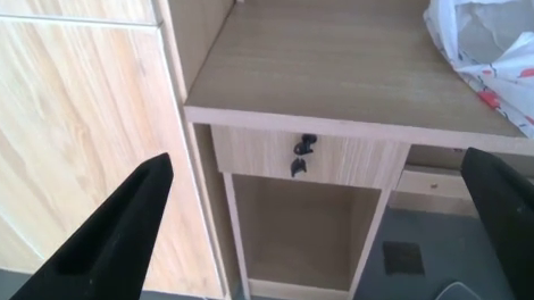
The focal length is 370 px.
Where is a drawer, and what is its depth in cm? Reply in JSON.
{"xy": [347, 161], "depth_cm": 55.7}
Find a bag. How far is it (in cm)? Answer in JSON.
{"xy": [532, 47], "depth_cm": 44.1}
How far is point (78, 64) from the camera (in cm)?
46.9
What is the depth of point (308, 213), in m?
1.060
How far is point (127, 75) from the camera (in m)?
0.472
